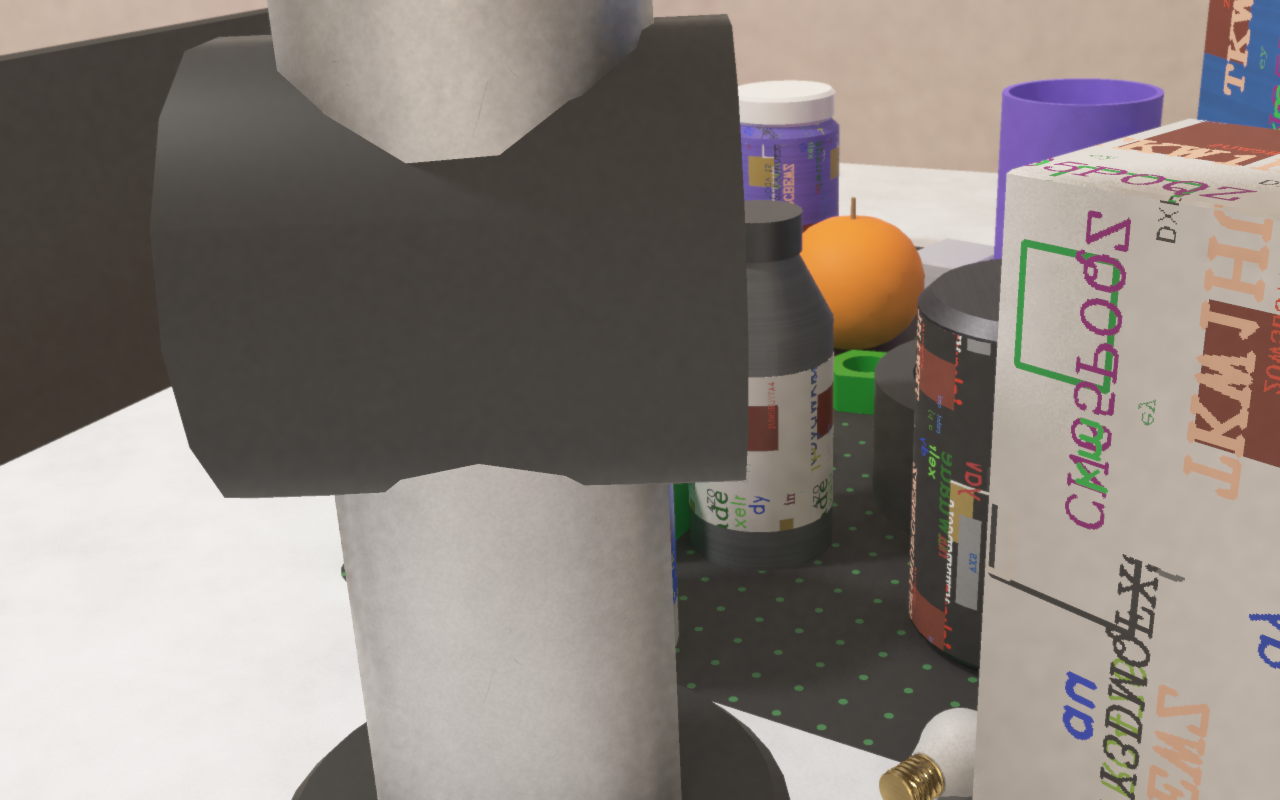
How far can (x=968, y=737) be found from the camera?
349mm

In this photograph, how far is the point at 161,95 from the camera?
80.7 cm

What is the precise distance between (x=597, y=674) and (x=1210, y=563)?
4.77 inches

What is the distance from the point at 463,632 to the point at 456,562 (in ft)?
0.049

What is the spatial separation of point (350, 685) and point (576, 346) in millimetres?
231

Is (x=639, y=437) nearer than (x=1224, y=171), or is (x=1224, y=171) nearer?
(x=639, y=437)

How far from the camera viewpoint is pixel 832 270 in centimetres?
63.5

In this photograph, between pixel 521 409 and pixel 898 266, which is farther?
pixel 898 266

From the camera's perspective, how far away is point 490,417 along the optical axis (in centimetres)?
23.3

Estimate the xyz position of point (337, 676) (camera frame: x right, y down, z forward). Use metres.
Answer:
(-0.093, 0.085, 0.426)

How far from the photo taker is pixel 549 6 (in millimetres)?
220

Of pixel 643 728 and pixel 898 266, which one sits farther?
pixel 898 266

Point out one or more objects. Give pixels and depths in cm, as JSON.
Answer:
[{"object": "bottle", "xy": [781, 412], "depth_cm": 45.1}]

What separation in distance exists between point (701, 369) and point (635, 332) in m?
0.013

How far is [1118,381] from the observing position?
274 millimetres

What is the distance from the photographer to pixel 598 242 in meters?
0.222

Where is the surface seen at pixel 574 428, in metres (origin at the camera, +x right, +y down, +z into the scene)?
(-0.011, 0.005, 0.235)

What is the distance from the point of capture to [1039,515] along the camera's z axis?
0.981 ft
